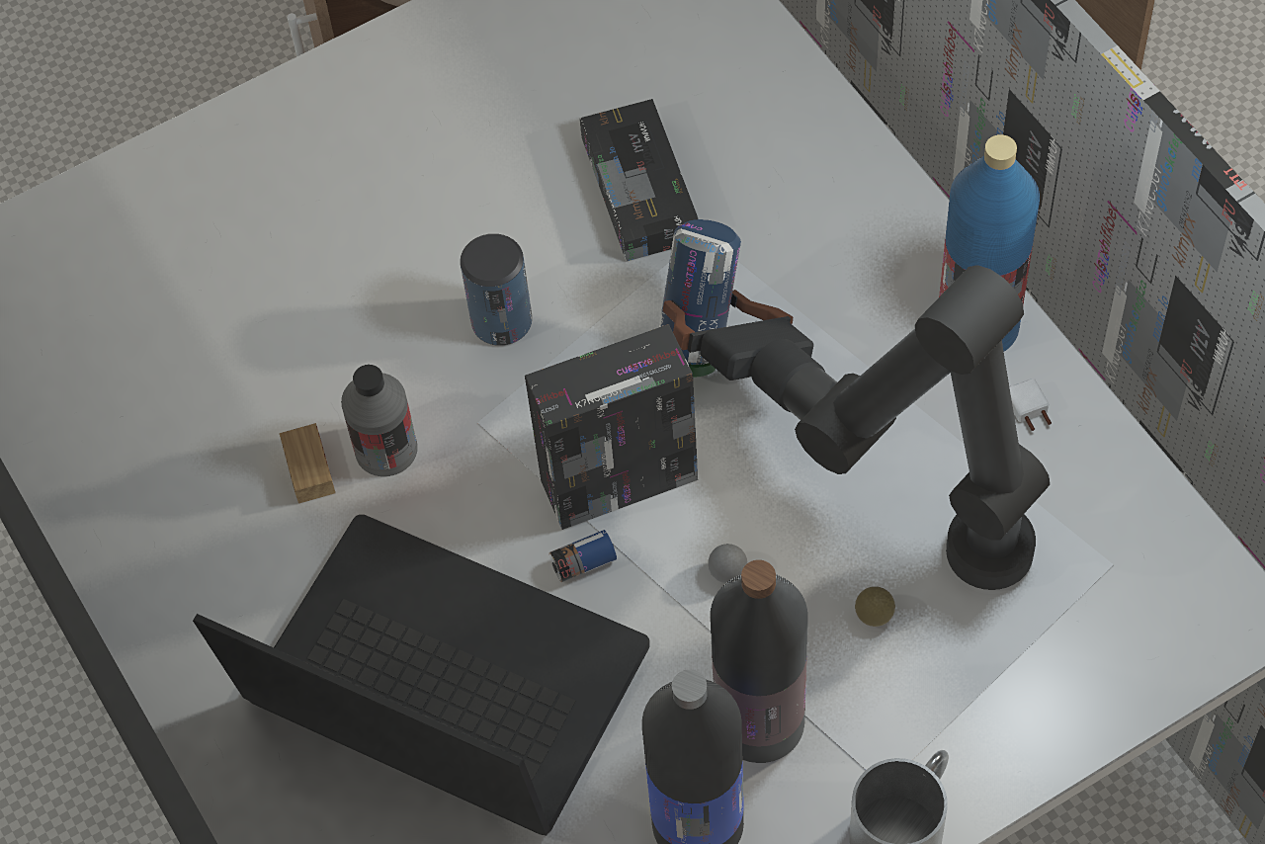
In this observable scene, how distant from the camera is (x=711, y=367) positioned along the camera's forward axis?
265.4 centimetres

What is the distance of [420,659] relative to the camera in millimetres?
2526

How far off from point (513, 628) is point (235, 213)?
2.019ft

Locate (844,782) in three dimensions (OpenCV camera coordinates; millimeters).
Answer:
(204, 347, 2453)

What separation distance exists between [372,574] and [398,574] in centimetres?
2.7

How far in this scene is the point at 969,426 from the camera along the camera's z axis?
235.4 centimetres

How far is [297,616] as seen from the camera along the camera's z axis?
255.8 centimetres

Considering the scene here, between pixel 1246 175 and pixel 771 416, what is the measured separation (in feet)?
4.238

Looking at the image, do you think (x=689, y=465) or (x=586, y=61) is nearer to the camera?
(x=689, y=465)

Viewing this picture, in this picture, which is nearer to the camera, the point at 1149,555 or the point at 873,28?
the point at 1149,555

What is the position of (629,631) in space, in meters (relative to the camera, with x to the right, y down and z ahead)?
(-0.003, 0.208, 2.533)

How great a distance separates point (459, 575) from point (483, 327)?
285mm

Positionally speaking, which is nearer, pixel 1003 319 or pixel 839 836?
pixel 1003 319

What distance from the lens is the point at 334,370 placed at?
272.0 centimetres

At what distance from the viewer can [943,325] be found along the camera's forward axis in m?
2.232

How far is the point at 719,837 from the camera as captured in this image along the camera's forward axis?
2368mm

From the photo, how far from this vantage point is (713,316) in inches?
102.90
